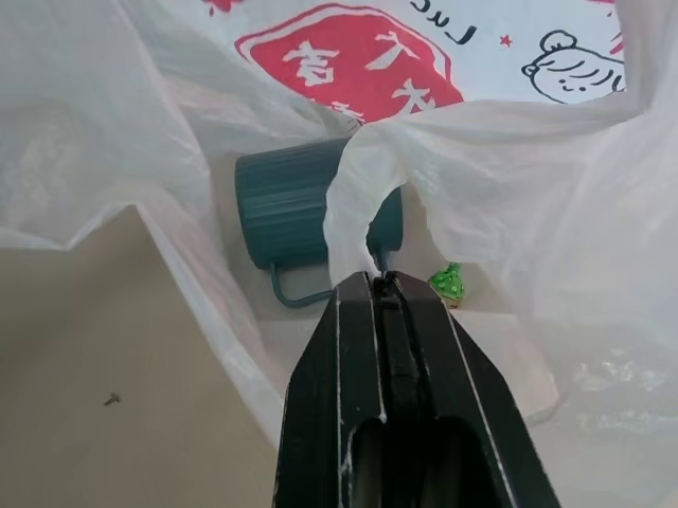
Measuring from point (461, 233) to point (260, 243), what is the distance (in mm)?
136

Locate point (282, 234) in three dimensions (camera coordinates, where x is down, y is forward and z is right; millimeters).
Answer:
(-11, 236, -29)

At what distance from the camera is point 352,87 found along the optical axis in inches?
9.38

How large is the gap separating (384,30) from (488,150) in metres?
0.136

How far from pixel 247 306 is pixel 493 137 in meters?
0.171

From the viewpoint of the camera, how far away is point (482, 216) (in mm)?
125

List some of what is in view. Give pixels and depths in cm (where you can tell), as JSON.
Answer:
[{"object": "bag", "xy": [366, 243]}, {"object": "mug", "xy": [291, 212], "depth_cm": 23.4}]

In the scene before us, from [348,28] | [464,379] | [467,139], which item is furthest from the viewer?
[348,28]

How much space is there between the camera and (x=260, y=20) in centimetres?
21.6

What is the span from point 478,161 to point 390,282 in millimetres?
49

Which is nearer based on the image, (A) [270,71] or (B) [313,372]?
(B) [313,372]

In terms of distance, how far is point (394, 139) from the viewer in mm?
116

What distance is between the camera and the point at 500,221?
0.126 m

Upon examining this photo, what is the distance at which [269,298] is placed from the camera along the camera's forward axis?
247mm

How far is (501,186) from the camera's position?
12.0 cm

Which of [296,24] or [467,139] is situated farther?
[296,24]

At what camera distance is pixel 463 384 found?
6.0 centimetres

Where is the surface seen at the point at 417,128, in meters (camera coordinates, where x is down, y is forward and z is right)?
(-0.034, 0.114, 0.023)
